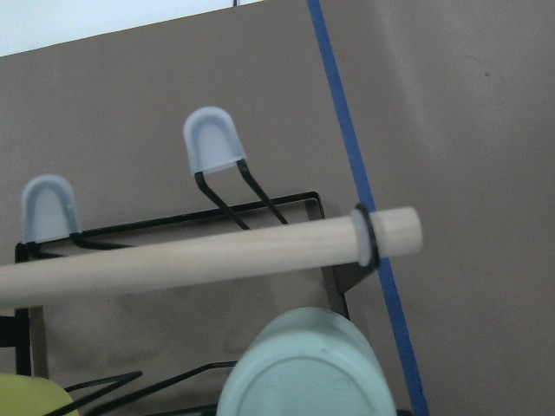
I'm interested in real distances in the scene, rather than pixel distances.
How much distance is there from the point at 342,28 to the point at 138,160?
0.205 metres

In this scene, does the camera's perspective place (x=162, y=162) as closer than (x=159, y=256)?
No

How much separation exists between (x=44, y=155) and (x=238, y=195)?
167 mm

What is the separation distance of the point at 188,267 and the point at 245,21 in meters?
0.298

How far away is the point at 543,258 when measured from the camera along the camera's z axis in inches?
11.17

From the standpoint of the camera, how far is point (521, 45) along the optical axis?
0.328m

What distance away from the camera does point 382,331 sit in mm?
279

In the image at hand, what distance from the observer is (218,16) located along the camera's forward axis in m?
0.357

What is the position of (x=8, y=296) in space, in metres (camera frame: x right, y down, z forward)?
(-0.082, 0.027, 0.122)

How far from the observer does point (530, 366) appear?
0.267 meters

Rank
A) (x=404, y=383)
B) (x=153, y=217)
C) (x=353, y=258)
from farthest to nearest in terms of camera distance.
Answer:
(x=153, y=217), (x=404, y=383), (x=353, y=258)

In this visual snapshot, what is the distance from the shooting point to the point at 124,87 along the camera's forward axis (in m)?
0.345

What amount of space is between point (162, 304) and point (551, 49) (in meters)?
0.367

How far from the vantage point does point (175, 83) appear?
1.123 feet

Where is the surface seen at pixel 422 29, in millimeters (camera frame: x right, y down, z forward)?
(122, -151, 338)

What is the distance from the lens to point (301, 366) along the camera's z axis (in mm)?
132

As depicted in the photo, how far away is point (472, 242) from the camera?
290mm

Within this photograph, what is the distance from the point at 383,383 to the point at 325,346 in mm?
24

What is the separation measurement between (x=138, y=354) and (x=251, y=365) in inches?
7.16

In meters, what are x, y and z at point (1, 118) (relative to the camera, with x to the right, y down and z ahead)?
(-0.239, -0.079, 0.346)

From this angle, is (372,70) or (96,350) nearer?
(96,350)

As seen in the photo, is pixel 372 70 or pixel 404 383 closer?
pixel 404 383

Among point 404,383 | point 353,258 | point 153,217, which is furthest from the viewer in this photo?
point 153,217
